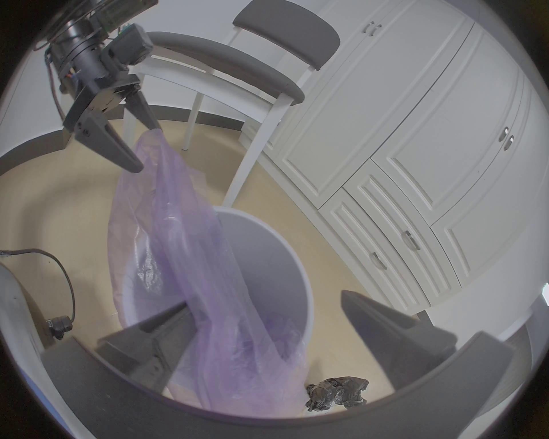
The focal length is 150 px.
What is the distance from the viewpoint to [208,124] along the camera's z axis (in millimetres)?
953

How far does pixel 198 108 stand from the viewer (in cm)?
50.3

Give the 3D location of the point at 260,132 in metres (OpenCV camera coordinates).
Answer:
(-0.026, -0.167, 0.256)

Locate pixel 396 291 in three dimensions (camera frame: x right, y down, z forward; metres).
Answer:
(0.617, 0.360, 0.572)

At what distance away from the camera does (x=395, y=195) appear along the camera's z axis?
51.3cm

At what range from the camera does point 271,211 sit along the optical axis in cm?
69.4

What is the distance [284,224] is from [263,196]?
180mm

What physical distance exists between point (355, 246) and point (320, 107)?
2.364 ft

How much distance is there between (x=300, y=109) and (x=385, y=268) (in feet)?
3.021

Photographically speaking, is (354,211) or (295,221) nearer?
(354,211)

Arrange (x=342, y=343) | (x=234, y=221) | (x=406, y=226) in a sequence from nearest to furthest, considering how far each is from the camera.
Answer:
(x=234, y=221) → (x=342, y=343) → (x=406, y=226)

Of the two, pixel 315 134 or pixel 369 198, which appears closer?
pixel 369 198

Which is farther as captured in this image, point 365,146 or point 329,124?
point 329,124

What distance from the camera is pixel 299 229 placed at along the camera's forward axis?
721 mm

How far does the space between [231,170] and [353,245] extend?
731 millimetres

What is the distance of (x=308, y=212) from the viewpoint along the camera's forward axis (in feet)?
2.687

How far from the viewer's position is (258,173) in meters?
0.850

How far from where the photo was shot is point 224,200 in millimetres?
369

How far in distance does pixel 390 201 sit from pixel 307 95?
67.1 cm

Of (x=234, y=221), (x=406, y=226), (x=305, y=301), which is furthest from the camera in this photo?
(x=406, y=226)

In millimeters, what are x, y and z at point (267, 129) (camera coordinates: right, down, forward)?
(-13, -171, 252)

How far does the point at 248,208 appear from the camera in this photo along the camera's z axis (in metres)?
0.616

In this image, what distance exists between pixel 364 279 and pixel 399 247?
25.6cm
